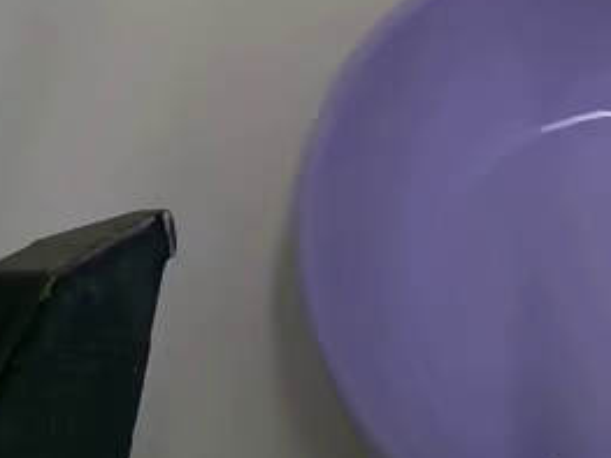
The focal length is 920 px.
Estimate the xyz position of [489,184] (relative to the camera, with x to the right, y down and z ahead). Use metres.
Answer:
(0.042, -0.010, 0.207)

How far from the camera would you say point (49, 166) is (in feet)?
0.750

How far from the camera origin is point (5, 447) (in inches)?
2.82

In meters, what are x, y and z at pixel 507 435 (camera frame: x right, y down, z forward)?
(0.041, 0.042, 0.186)

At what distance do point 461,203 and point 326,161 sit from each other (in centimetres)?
4.8

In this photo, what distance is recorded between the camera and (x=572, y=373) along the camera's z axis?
7.50 inches

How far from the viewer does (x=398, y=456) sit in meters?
0.150

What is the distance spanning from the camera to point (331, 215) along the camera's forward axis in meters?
0.172

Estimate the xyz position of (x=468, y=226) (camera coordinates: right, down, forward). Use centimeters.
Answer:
(3.7, -0.1, 20.4)

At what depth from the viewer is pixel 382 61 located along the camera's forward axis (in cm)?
17.9

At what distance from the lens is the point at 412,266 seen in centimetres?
19.8

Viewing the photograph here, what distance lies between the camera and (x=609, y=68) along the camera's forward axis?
202mm

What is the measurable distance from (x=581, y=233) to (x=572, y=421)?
4.2cm

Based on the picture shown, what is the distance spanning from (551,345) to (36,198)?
4.84 inches

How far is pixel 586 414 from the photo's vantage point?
0.611 ft
